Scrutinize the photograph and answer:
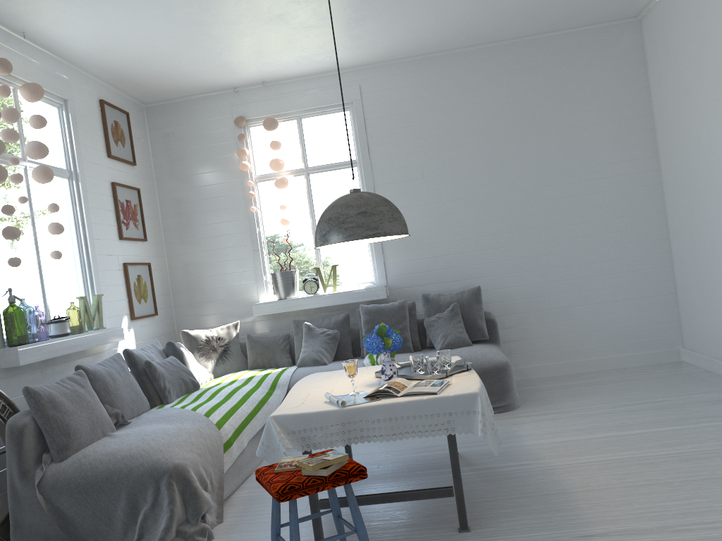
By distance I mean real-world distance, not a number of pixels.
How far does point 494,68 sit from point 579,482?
4.71 metres

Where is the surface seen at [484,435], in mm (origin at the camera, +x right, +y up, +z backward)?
(602, -749, -3040)

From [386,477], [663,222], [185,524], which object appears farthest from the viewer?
[663,222]

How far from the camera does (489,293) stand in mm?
6893

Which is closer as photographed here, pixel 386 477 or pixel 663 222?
pixel 386 477

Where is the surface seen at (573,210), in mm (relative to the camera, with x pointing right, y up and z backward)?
(2302, 768, -6769)

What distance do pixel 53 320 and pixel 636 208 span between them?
18.9 ft

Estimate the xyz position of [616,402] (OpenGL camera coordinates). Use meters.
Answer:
(2.18, -1.03, -5.34)

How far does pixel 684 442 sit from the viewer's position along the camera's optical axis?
412 centimetres

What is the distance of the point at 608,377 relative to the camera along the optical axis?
6327 mm

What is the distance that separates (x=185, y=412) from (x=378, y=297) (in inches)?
105

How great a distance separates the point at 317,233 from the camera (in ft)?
12.3

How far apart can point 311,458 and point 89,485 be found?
1662 millimetres

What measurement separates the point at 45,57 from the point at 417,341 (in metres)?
4.31

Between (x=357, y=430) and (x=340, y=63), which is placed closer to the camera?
(x=357, y=430)

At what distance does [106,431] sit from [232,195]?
357 cm

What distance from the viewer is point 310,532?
3.50 meters

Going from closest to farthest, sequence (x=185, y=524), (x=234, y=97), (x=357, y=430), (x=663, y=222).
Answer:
(x=357, y=430) → (x=185, y=524) → (x=663, y=222) → (x=234, y=97)

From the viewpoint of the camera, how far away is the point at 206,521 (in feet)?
12.0

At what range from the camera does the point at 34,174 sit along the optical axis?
16.0 feet

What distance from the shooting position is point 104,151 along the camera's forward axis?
6196 mm

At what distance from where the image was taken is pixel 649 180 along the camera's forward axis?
21.9 feet

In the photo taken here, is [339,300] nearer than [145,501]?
No
